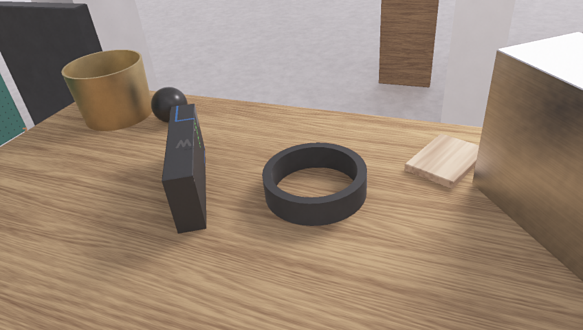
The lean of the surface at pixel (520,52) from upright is 90 degrees.
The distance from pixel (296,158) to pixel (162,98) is 18.9 centimetres.
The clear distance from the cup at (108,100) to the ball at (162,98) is 1.6 centimetres.
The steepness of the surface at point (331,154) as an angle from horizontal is 90 degrees.
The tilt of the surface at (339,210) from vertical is 0 degrees.
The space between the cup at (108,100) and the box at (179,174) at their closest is 10.2 centimetres.
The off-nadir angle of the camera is 56 degrees.
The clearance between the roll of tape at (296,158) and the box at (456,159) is 4.2 centimetres.
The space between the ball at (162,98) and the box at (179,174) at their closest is 6.1 centimetres.
